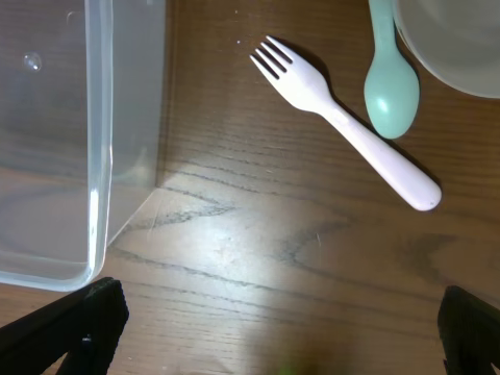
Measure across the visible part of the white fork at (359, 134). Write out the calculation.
Physical size ~ 15.5 cm
Opposite edges: (260, 50), (437, 201)
Size in the image = sqrt((437 - 260)**2 + (201 - 50)**2) = 233 px
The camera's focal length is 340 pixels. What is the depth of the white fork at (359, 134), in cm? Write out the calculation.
Distance = focal length * physical size / size in the image = 340 * 15.5 / 233 = 22.6 cm
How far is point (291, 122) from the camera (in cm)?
22.5
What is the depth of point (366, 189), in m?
0.238
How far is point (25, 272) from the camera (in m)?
0.275
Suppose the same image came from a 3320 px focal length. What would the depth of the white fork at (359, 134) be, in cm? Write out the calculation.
Distance = focal length * physical size / size in the image = 3320 * 15.5 / 233 = 220.9 cm
